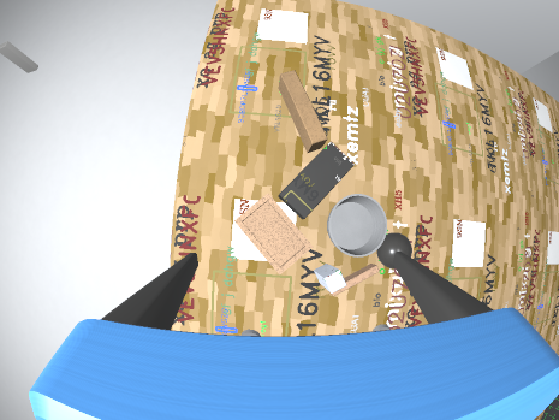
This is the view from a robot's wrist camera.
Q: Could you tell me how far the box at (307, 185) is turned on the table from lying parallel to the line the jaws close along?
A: 47 deg
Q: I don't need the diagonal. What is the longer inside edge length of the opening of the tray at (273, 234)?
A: 6 cm
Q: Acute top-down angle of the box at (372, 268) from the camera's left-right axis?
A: 25 deg
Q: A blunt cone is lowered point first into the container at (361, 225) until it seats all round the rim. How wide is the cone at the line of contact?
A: 6 cm
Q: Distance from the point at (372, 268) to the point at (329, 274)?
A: 7 cm
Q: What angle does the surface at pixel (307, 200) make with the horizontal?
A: 0 deg
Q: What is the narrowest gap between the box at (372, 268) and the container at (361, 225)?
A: 2 cm
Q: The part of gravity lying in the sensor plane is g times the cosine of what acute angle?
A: 84 deg
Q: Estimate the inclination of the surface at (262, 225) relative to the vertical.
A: 90 deg
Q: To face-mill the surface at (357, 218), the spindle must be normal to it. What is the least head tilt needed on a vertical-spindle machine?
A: 0 deg
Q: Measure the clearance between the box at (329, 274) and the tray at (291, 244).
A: 2 cm
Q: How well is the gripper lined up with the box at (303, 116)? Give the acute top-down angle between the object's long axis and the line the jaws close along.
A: 68 deg
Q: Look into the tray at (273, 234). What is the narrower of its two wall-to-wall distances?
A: 3 cm
